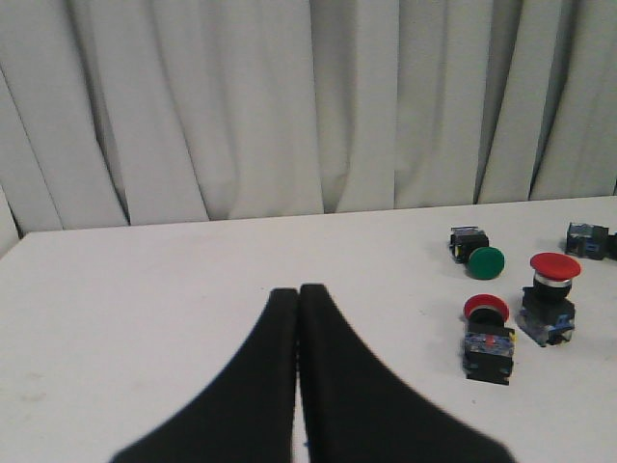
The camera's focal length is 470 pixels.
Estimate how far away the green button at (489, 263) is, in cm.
49.6
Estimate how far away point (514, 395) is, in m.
0.394
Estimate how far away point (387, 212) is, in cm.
72.9
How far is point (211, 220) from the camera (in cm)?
70.7
